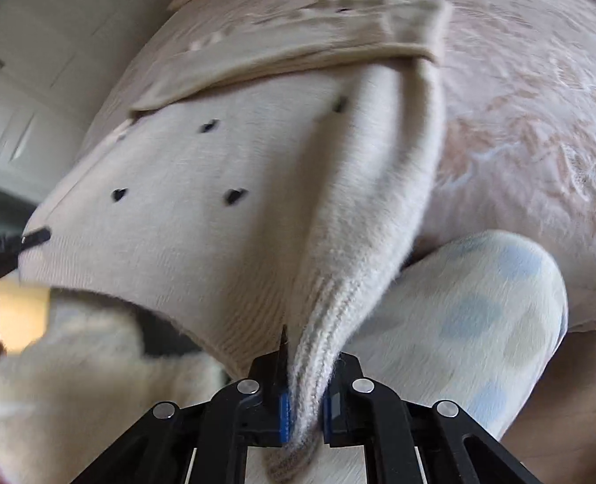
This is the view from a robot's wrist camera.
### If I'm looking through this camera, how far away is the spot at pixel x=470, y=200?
16.8 cm

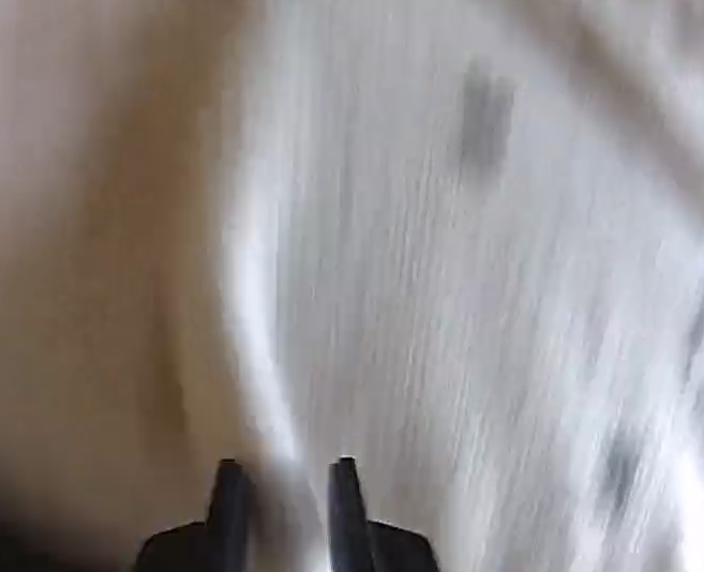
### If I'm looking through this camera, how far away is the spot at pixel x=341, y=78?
17.4 cm

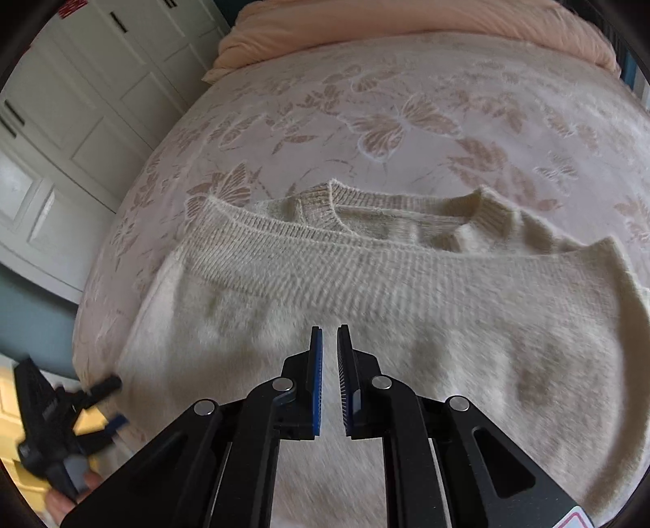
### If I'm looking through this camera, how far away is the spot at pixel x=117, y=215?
41.6 cm

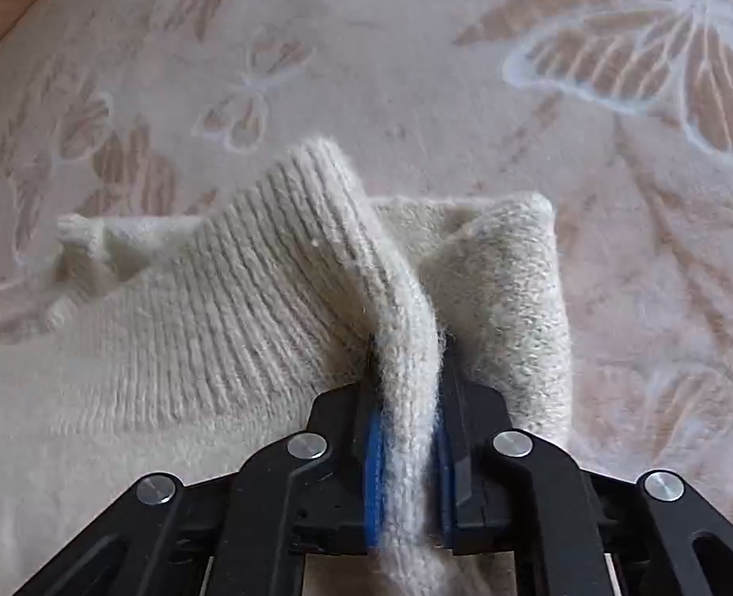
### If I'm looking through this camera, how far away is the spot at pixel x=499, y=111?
12.4 cm

